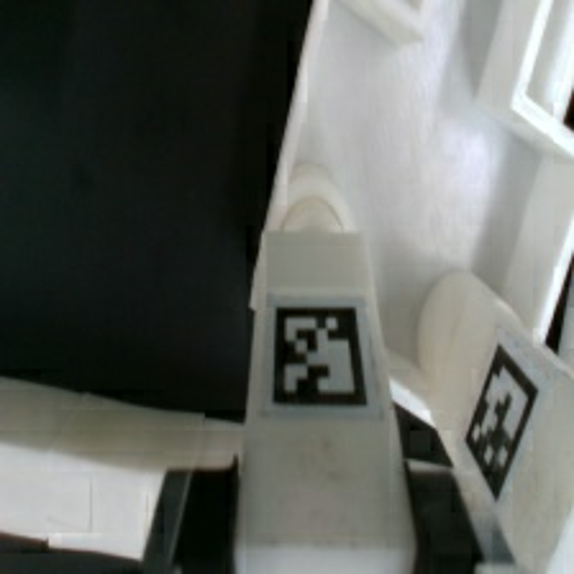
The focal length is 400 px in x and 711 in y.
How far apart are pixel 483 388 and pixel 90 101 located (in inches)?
5.86

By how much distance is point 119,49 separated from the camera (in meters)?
0.153

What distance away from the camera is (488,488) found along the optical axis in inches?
4.30

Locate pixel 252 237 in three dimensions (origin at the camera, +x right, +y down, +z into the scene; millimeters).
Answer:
(-16, -10, 165)

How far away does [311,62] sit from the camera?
13.9 centimetres

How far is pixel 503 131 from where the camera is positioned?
0.161m

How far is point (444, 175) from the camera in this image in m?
0.162

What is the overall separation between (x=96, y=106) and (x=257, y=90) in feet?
0.202

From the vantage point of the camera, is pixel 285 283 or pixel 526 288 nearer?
pixel 285 283

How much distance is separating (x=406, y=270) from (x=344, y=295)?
87 millimetres

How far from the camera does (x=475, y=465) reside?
0.380 ft

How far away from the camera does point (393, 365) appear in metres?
0.158

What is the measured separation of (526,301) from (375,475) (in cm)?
12.0

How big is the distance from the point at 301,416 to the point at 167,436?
0.340 ft

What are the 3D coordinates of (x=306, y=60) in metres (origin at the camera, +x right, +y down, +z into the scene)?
(0.005, -0.043, 0.139)

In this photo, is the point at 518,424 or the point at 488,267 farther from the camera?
the point at 488,267

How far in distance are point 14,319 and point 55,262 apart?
0.022m

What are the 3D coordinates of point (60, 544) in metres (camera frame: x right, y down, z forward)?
(-0.083, 0.053, 0.146)

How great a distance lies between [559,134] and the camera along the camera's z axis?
0.443 feet

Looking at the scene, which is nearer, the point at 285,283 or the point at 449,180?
the point at 285,283

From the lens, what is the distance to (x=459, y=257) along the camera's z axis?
167 millimetres
